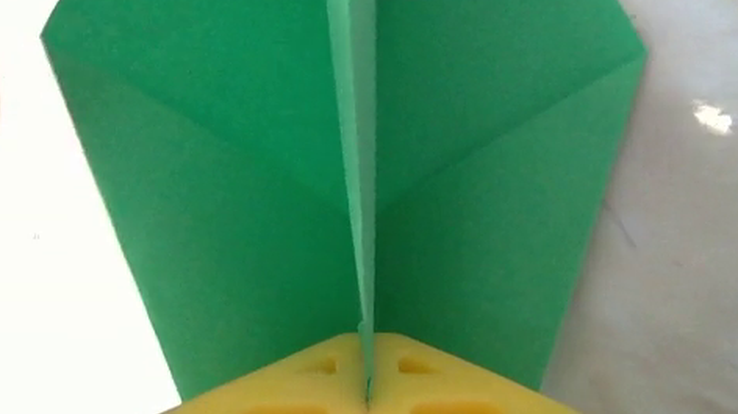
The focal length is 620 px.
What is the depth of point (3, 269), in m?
0.20
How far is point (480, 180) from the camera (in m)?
0.09
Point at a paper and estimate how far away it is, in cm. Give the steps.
Position in the image: (275, 119)
Edge pixels: (58, 78), (642, 60)
Size in the image = √((642 - 58)² + (78 - 60)²) = 584 px
Physical size ≈ 8.6 cm
Distance from the camera = focal length × physical size / size in the image = 620 × 8.6 / 584 = 9.1 cm
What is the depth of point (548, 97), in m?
0.09
